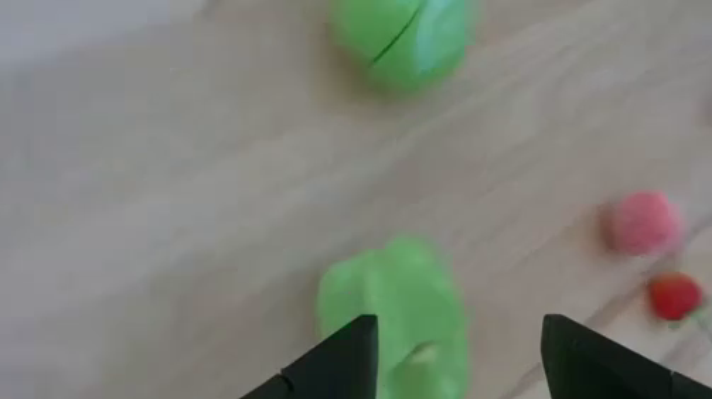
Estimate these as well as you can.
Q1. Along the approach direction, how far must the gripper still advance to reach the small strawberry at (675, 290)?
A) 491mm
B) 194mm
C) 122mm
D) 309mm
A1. C) 122mm

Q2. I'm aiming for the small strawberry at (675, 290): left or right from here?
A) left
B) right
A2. B) right

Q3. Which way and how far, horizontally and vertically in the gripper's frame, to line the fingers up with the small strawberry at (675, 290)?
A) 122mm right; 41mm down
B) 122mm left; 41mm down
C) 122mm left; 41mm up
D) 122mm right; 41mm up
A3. A) 122mm right; 41mm down

